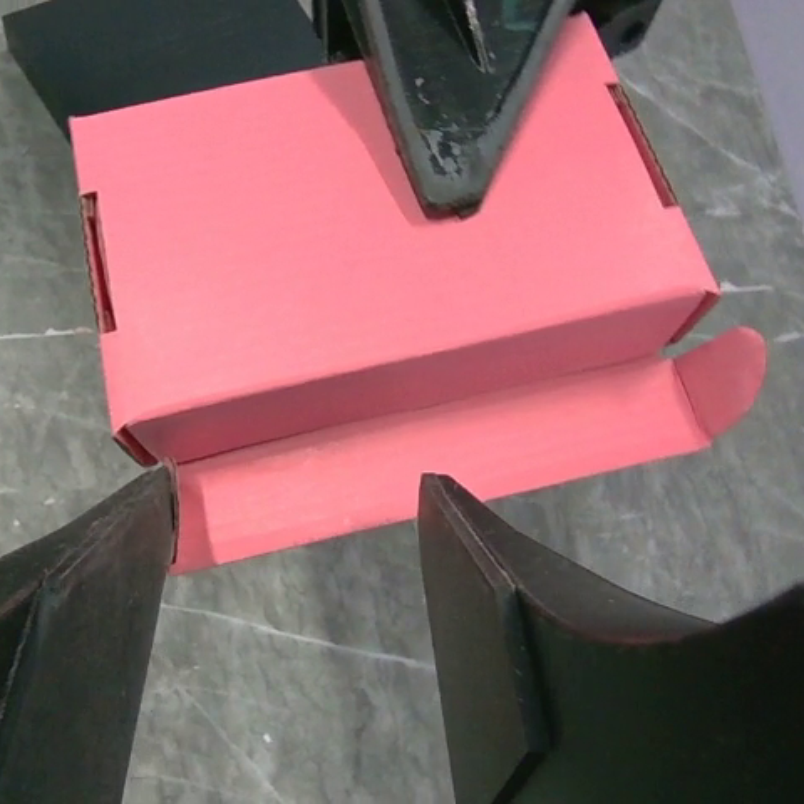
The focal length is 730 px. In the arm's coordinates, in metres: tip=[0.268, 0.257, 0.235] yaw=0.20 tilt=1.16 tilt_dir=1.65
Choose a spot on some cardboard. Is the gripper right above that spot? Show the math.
Cardboard: at (354, 344)
Spot straight below the gripper: (284, 497)
Gap right in the picture ≈ 0.009 m
Gap up in the picture ≈ 0.027 m
Picture right, in the arm's axes = (cos(yaw), sin(yaw)) = (cos(0.20), sin(0.20)) = (0.980, 0.199)
Picture up, in the arm's axes = (-sin(yaw), cos(yaw)) = (-0.199, 0.980)
Move = gap right × picture right + gap up × picture up = 0.009 × (0.980, 0.199) + 0.027 × (-0.199, 0.980) = (0.003, 0.028) m
Target = tip + move = (0.268, 0.257) + (0.003, 0.028) = (0.271, 0.285) m
Distance to move = √(0.003² + 0.028²) = 0.028 m
Lined up (within 0.02 m)? 0.028 ≥ 0.02, so no
